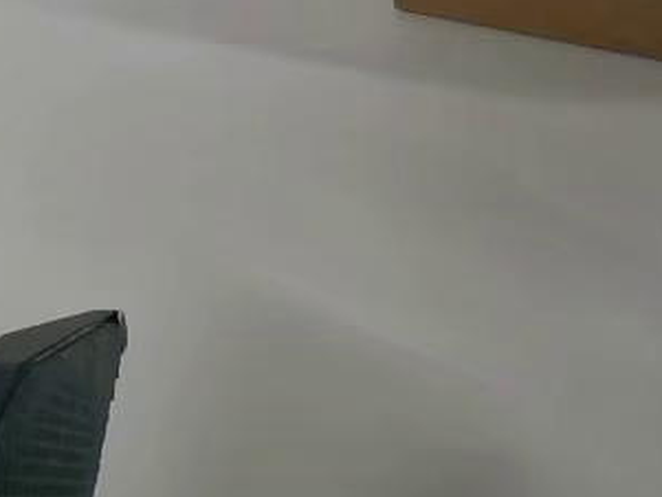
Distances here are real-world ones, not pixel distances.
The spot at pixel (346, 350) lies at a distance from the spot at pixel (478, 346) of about 0.8 in.
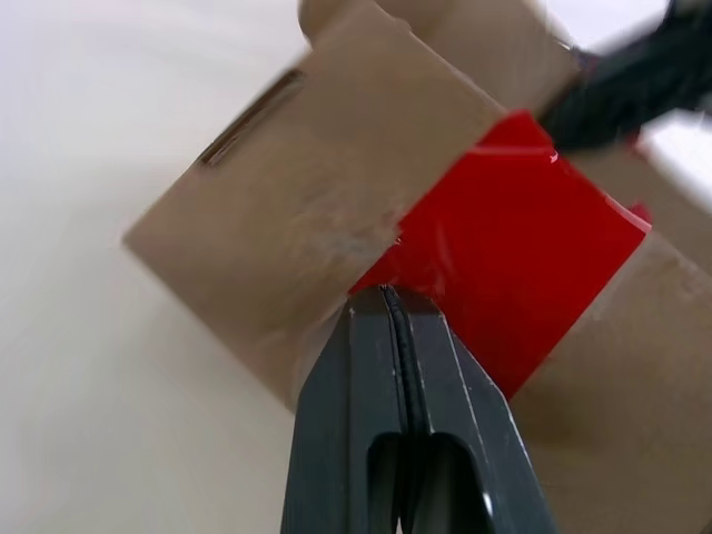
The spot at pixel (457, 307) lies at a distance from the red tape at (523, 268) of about 0.7 in.
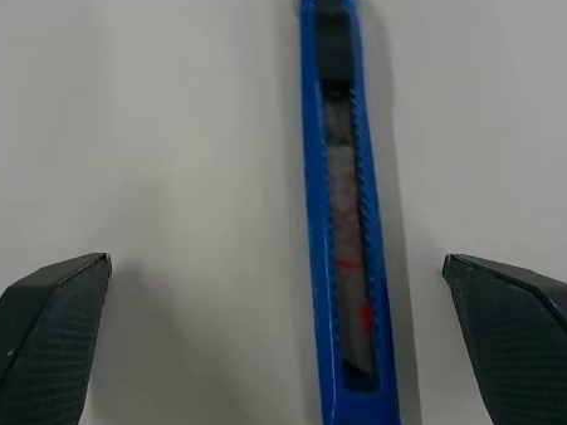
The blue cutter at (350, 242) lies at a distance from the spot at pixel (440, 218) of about 1.0 in.
